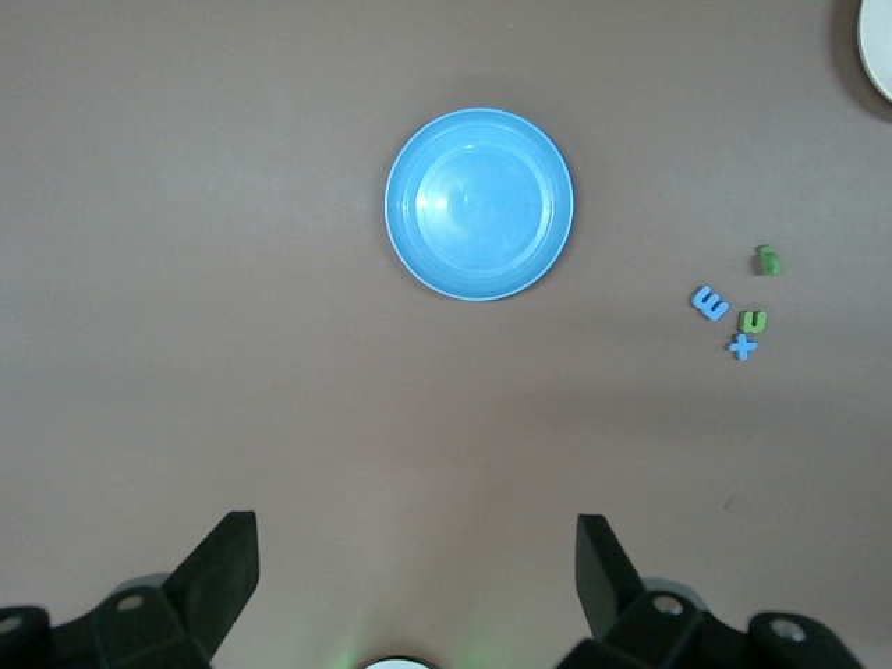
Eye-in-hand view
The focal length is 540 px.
**Is the blue plate at (478, 198) too wide for the fingers, given they open to 0.1 m?**
yes

**If the small blue toy letter at (711, 305) marks the destination, how far should the blue plate at (478, 198) travel left/right, up/down and forward/back as the camera sees it? I need it in m.**
0.259 right / 0.115 down / 0.011 forward

